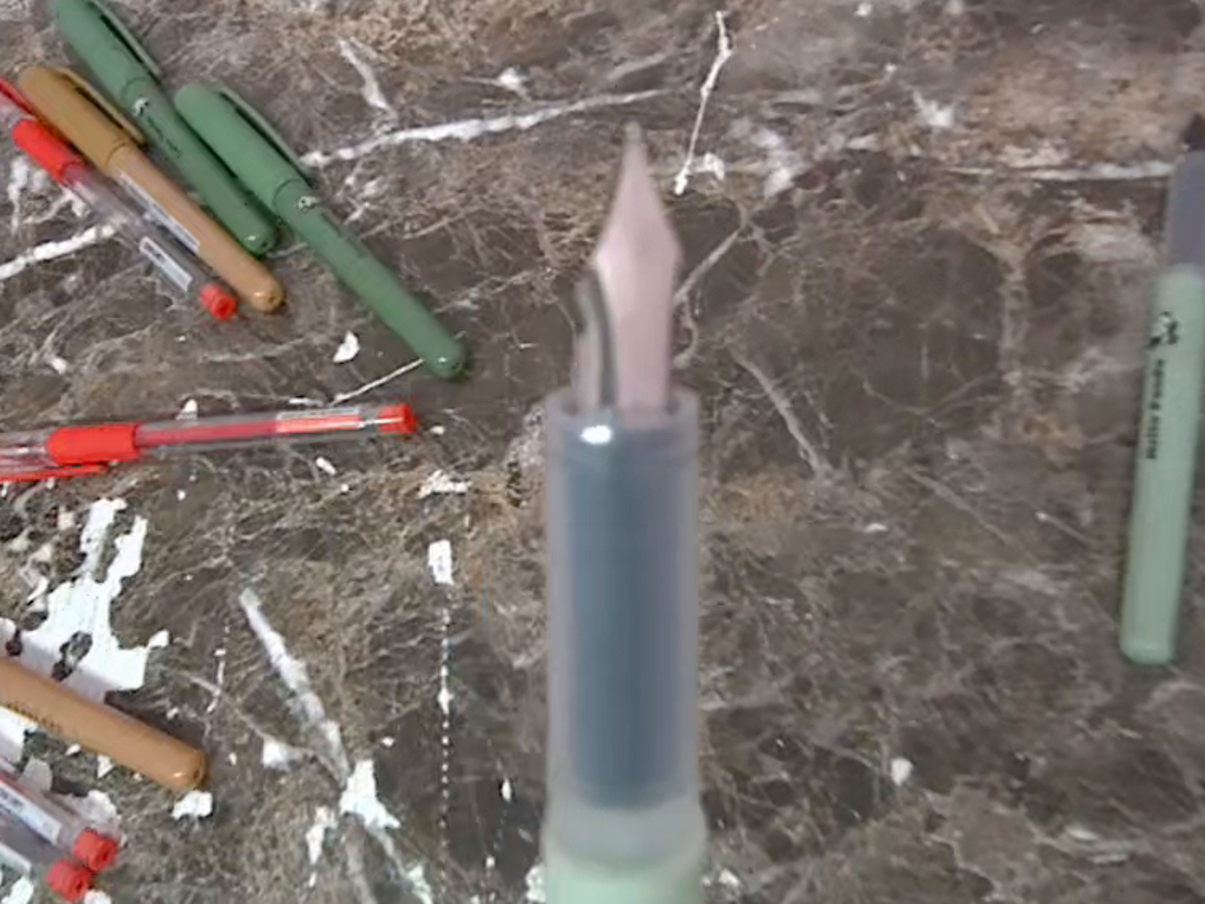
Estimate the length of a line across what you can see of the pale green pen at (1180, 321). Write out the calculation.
Physical span ≈ 12.2 cm
Edges: (1148, 665), (1199, 118)
Apparent span = √((1199 - 1148)² + (665 - 118)²) = 549 px
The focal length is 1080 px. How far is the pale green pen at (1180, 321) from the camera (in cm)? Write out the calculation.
Distance from the camera = focal length · physical span / apparent span = 1080 · 12.2 / 549 = 24.0 cm
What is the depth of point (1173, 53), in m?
0.271
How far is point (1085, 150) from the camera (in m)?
0.268
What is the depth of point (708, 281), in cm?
28.5
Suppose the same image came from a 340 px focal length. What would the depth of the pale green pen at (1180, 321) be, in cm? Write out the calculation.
Distance from the camera = focal length · physical span / apparent span = 340 · 12.2 / 549 = 7.6 cm
